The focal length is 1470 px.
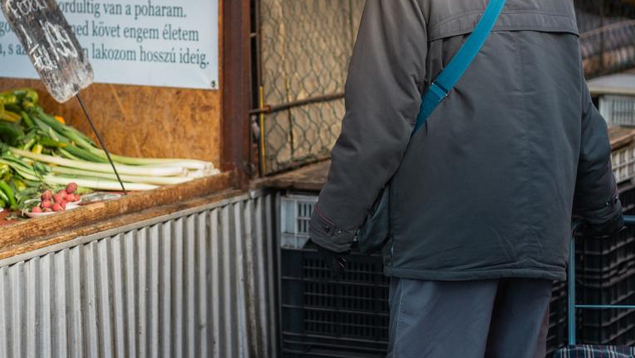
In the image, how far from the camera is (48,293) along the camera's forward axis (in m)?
4.86

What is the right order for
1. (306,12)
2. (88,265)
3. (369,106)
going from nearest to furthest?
(369,106)
(88,265)
(306,12)

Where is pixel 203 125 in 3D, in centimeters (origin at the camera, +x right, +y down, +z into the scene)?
(-45, -21, 574)

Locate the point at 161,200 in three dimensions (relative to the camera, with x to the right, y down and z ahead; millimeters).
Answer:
(-583, 79, 5484)

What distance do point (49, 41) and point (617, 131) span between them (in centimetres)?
262

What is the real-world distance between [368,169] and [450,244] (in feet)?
1.04

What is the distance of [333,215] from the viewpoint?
4.28m

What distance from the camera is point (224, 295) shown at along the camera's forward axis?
5.68m

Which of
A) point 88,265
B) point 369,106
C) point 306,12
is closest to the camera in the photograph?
point 369,106

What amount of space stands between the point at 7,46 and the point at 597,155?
2.59 m

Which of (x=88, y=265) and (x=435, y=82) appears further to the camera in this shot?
(x=88, y=265)

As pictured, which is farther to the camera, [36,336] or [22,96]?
[22,96]

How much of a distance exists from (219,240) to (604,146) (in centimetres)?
168

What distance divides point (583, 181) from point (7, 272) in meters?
1.85

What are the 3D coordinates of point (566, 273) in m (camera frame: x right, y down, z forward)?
(0.77, 0.29, 4.56)

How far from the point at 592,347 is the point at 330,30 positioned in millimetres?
2366

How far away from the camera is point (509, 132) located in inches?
164

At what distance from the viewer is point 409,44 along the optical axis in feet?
13.5

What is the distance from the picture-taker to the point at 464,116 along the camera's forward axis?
4156 mm

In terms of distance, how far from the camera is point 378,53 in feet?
13.6

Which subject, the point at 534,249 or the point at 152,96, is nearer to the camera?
the point at 534,249

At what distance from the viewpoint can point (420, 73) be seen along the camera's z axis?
4151 mm

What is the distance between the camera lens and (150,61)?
5.73 meters
